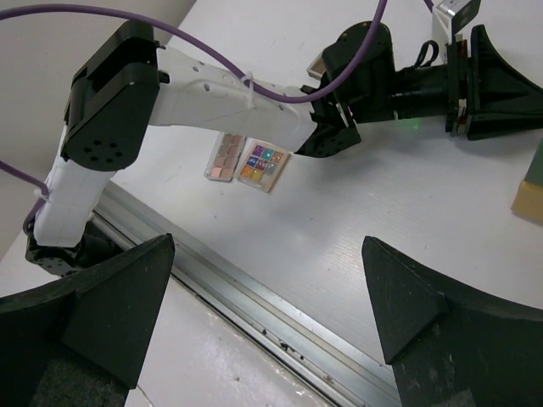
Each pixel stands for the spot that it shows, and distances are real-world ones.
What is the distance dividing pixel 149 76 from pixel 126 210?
41.9 cm

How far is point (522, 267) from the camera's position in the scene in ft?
1.085

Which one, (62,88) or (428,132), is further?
(62,88)

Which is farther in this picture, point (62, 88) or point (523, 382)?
point (62, 88)

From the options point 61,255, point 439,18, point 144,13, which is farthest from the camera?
point 144,13

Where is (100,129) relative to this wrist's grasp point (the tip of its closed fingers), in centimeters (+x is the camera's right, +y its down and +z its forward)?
(-14.9, -8.1, 13.7)

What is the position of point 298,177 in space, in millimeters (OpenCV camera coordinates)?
(28, -34, 485)

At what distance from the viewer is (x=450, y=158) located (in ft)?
1.314

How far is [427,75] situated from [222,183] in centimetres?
33.1

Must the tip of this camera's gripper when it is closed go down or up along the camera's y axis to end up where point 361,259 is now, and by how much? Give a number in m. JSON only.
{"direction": "down", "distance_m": 0.051}

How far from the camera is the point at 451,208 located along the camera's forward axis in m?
0.380

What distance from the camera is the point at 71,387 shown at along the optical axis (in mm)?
81

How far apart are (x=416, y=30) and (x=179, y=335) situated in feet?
1.839

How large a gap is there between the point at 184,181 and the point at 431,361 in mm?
545

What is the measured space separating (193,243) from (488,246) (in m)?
0.396

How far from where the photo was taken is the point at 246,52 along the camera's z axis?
639mm

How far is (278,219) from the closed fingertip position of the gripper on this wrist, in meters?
0.324

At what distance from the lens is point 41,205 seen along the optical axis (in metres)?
0.407

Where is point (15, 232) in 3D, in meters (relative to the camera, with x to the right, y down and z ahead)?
(-0.584, 0.070, 0.729)

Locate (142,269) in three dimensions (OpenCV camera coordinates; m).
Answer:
(-0.049, 0.025, 0.120)

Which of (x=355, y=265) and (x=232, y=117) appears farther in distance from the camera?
(x=355, y=265)

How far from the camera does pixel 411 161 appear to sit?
420mm

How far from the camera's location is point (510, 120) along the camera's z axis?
1.148ft

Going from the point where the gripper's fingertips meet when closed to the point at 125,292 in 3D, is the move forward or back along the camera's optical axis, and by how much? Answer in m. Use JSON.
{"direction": "back", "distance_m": 0.042}

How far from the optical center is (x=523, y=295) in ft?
1.057

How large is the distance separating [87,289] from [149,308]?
42 millimetres

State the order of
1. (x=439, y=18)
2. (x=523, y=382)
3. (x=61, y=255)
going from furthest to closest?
(x=61, y=255)
(x=439, y=18)
(x=523, y=382)
